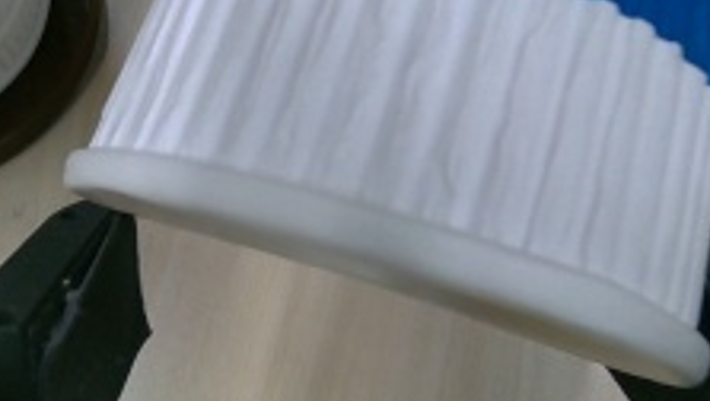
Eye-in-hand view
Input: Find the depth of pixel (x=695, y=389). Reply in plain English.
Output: Measured from the camera, pixel (x=695, y=389) is 3.1 in away.
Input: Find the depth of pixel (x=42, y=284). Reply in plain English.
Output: Measured from the camera, pixel (x=42, y=284) is 2.8 in away.
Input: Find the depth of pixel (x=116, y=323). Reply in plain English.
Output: Measured from the camera, pixel (x=116, y=323) is 3.4 in away.
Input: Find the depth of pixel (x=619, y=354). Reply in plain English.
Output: Measured from the camera, pixel (x=619, y=354) is 2.6 in away.
